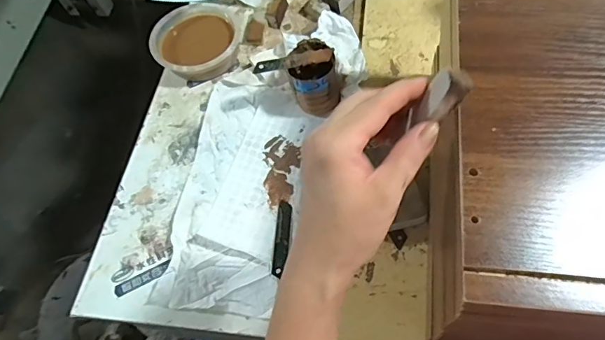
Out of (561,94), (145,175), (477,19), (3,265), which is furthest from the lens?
(3,265)

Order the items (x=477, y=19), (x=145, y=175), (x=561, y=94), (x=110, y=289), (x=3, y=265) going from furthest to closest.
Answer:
(x=3, y=265) > (x=145, y=175) > (x=110, y=289) > (x=477, y=19) > (x=561, y=94)

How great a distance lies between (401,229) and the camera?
496 millimetres

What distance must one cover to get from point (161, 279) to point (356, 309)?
0.224 m

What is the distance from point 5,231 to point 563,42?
5.836ft

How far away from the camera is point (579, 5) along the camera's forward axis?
0.317 meters

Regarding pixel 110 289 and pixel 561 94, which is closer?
pixel 561 94

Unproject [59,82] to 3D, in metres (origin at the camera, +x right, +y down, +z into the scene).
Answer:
(-0.928, -0.339, 1.802)

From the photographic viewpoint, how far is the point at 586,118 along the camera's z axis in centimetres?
26.9

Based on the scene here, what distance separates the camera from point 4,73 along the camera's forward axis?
141.5 centimetres

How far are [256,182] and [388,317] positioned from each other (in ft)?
0.758

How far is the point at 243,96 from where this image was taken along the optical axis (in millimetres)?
631

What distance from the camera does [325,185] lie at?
0.256 m

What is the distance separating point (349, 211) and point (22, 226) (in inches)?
67.28

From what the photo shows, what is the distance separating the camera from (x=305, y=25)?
689 mm

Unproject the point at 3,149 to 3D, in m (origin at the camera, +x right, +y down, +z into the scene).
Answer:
(-1.058, -0.073, 1.682)

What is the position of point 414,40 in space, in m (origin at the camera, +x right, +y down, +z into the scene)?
(0.163, -0.186, 0.623)

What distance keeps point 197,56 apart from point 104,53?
4.508ft

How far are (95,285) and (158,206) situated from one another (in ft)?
0.368

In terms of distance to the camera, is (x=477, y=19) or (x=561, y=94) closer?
(x=561, y=94)

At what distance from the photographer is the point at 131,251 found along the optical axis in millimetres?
549

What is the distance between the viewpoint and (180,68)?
2.053ft

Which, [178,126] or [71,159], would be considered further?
[71,159]
